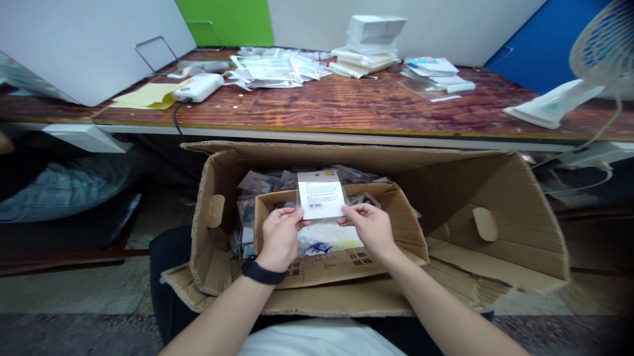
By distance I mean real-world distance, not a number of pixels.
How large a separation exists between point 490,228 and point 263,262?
474mm

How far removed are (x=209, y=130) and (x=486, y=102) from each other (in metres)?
0.71

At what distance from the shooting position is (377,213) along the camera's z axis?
26.8cm

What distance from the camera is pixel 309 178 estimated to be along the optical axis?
12.90 inches

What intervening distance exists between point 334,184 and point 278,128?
0.662ft

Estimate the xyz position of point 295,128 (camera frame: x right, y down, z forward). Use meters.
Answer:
(-0.031, -0.143, 0.341)

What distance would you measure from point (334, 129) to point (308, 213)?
0.24 metres

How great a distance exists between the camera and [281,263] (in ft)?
0.72

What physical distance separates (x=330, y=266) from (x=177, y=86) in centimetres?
62.5

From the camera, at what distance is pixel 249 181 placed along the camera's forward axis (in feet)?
1.75

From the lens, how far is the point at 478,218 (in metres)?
0.34

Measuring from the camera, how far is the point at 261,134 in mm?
349

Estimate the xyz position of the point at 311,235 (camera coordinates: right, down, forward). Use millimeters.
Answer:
(6, 212, 431)

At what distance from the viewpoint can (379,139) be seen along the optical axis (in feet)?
1.18

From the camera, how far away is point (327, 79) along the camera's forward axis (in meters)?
0.48

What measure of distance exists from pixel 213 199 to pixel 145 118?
28.5 cm

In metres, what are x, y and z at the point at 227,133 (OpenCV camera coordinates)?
(-0.183, -0.128, 0.342)

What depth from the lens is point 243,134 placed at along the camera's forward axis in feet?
1.14
